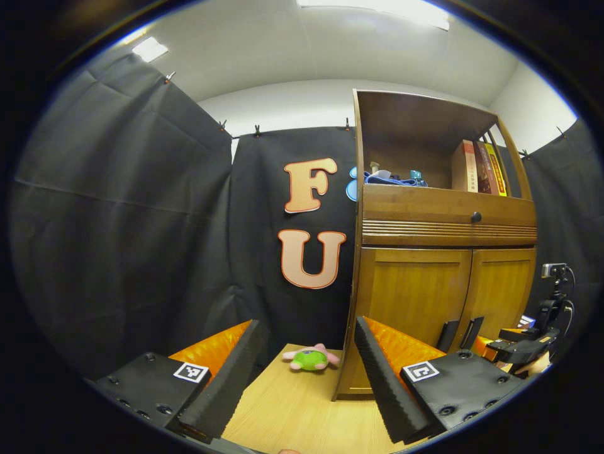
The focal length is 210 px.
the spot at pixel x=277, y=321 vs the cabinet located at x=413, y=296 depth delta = 64.8 cm
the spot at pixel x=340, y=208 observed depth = 97.8 cm
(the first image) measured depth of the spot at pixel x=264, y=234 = 108.4 cm
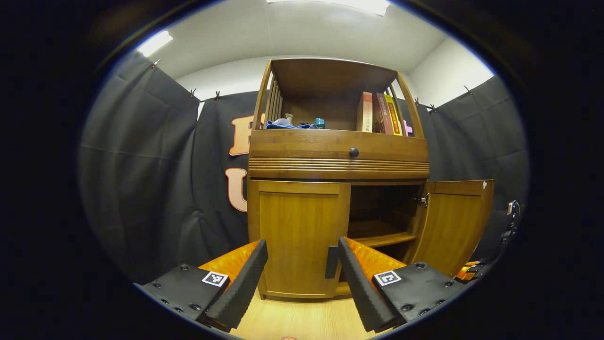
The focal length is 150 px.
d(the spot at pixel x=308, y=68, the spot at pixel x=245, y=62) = 145.1 cm
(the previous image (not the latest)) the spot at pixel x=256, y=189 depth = 112.1 cm
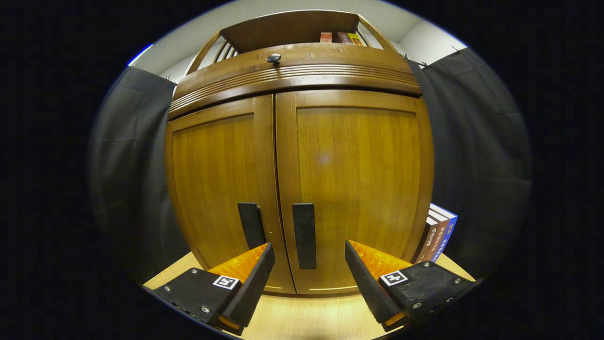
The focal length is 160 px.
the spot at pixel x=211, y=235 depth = 27.3 cm
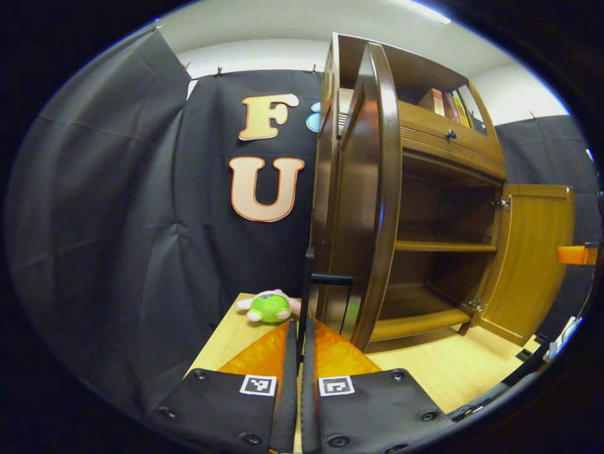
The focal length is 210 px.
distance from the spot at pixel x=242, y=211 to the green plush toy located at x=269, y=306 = 50.3 cm
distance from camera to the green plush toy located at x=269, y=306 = 65.2 cm
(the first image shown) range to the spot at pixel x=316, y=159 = 106.6 cm
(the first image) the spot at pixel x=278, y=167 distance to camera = 110.9 cm
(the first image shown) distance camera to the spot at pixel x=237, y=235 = 106.7 cm
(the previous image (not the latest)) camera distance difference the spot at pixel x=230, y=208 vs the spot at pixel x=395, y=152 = 3.9 cm
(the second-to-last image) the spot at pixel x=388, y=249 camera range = 24.7 cm
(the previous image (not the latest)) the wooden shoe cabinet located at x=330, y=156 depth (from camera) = 22.2 cm
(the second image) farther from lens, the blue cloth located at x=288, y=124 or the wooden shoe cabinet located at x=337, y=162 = the blue cloth
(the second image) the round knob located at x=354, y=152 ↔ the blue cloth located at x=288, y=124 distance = 29.5 cm
